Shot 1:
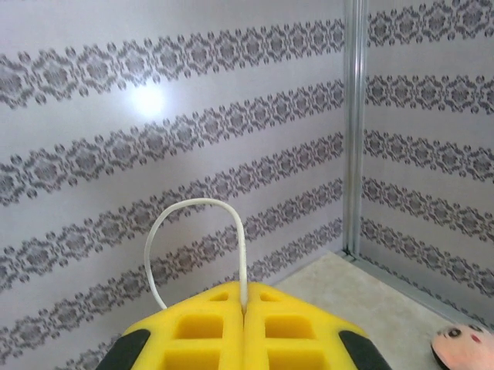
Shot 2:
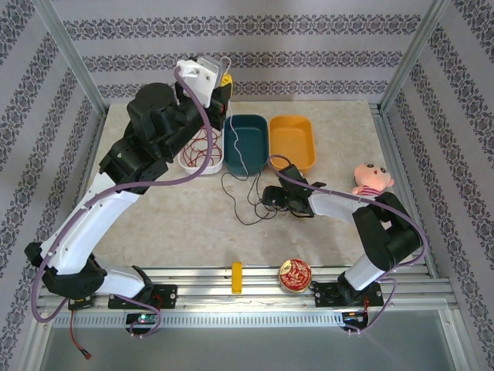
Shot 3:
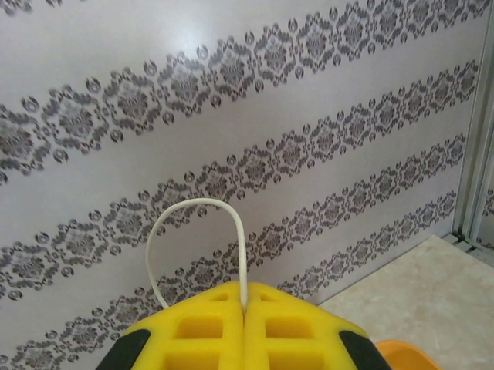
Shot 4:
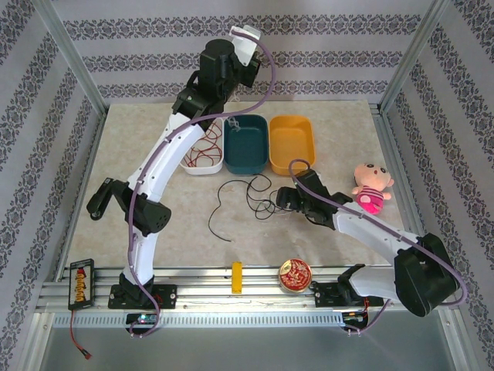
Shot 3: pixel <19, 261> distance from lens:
0.339 m
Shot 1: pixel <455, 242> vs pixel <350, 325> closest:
pixel <350, 325>
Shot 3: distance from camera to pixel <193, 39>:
0.323 m
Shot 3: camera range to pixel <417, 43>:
0.445 m
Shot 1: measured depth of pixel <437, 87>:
0.611 m
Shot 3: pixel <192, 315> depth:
0.072 m
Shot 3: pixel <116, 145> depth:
0.334 m
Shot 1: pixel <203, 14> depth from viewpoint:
0.534 m
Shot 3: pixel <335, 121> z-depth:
0.444 m
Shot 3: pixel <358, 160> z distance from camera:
0.494 m
